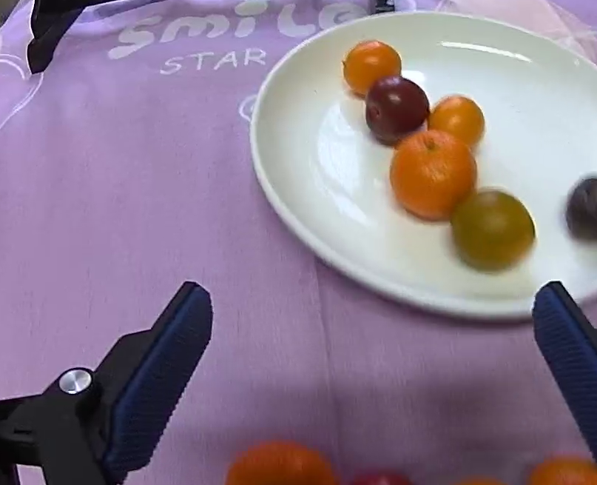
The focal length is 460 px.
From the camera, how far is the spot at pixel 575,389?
It's roughly 83 mm from the lens.

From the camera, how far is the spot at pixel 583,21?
It's roughly 329 mm from the lens.

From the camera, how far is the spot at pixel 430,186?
It's roughly 211 mm from the lens.

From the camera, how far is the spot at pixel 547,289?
It's roughly 101 mm from the lens.

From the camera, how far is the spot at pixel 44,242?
It's roughly 251 mm from the lens.

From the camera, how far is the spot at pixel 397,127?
It's roughly 250 mm from the lens.

